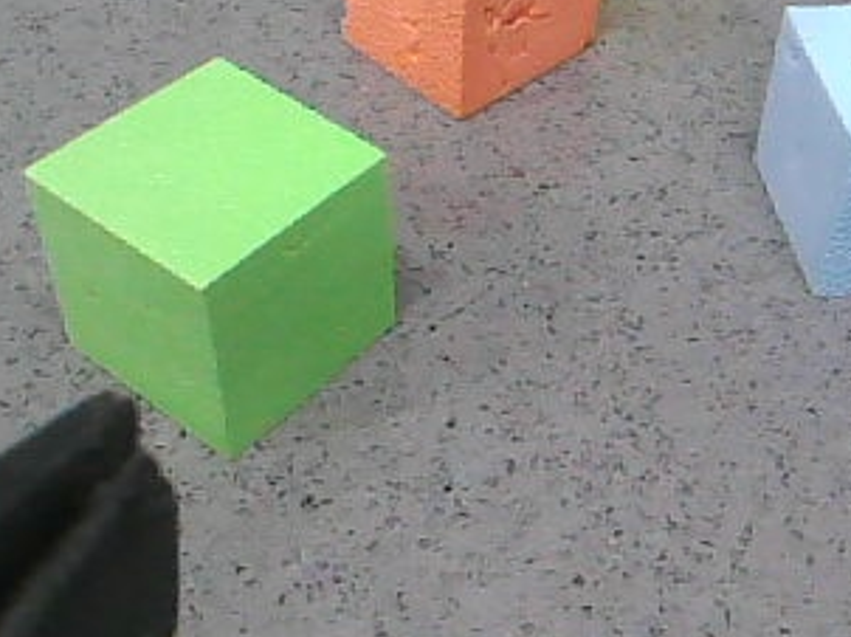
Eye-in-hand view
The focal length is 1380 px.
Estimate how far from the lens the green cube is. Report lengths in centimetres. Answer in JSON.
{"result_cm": 31.6}

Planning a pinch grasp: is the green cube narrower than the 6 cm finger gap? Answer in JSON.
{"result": false}

